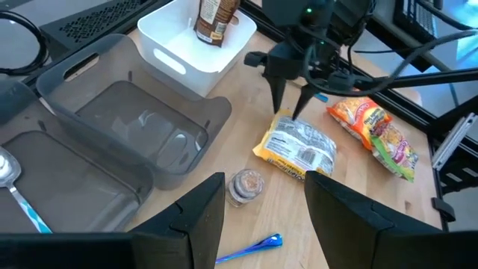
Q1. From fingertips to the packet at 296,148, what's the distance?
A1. I estimate 29.8 centimeters.

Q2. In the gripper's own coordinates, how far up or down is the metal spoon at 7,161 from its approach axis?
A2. Go 5.9 centimeters down.

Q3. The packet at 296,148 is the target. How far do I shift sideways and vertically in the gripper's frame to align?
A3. Move 7.9 centimeters right and 9.7 centimeters down.

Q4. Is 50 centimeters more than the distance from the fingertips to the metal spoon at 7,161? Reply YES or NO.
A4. YES

